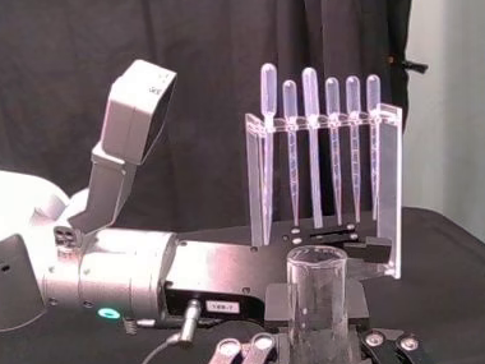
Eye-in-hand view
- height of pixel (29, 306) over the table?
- Its height is 4.3 inches.
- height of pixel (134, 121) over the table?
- Its height is 9.4 inches.
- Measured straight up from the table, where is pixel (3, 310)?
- Its height is 4.4 inches.
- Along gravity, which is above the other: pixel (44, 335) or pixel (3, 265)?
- Pixel (3, 265) is higher.
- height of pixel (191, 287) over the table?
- Its height is 4.8 inches.
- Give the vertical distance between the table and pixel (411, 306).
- Its height is 0.0 inches.
